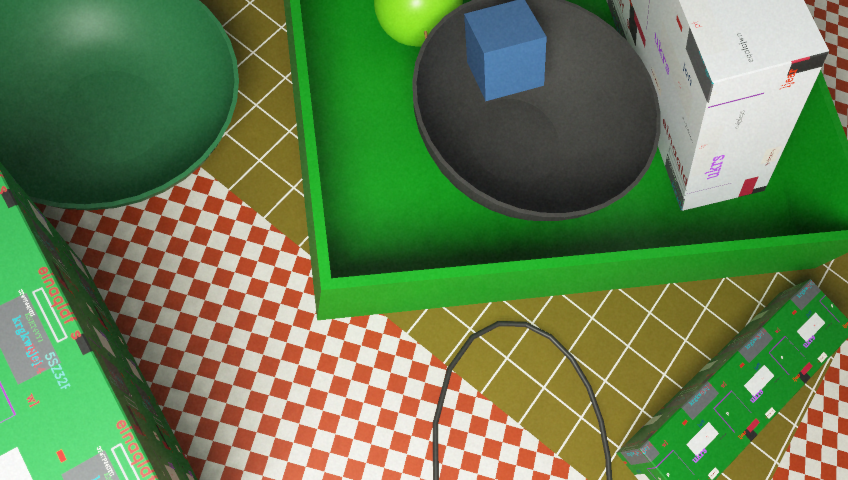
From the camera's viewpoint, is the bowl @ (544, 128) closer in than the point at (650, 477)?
No
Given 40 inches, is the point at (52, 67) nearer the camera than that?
Yes
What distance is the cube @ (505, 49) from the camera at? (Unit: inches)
20.2 inches
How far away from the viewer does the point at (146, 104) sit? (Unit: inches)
21.3 inches
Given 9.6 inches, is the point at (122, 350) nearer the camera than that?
No
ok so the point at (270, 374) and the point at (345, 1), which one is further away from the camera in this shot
The point at (345, 1)
